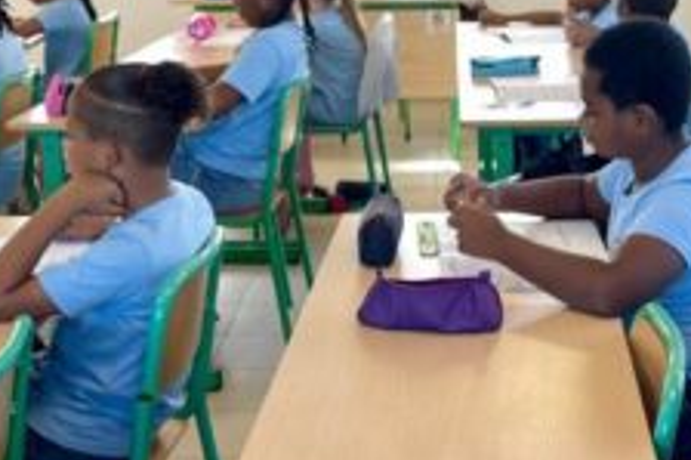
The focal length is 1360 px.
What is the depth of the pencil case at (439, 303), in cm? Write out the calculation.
Edges: (358, 308), (502, 303)
Real size: about 21.4 cm
Size in pixels = sqrt((502 - 358)^2 + (308 - 303)^2) = 144 px
Distance = focal length * real size / size in pixels = 1360 * 21.4 / 144 = 202.1 cm
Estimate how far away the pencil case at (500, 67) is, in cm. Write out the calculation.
Edges: (470, 68), (539, 66)
Real size: about 21.9 cm
Size in pixels = sqrt((539 - 470)^2 + (68 - 66)^2) = 69 px
Distance = focal length * real size / size in pixels = 1360 * 21.9 / 69 = 431.7 cm
